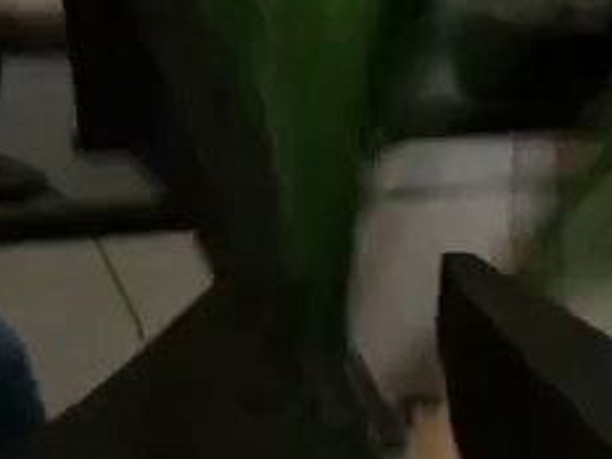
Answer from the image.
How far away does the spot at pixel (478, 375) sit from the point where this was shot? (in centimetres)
Somewhere near 9.2 cm.

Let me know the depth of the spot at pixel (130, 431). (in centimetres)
Roughly 6.3 cm from the viewpoint.

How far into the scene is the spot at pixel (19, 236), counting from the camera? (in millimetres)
It's about 812 mm away.

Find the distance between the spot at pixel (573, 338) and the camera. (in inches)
Roughly 3.2 in from the viewpoint.

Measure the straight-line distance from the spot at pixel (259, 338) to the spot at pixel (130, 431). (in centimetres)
Roughly 2.1 cm.

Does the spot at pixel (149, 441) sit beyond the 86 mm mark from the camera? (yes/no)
No.

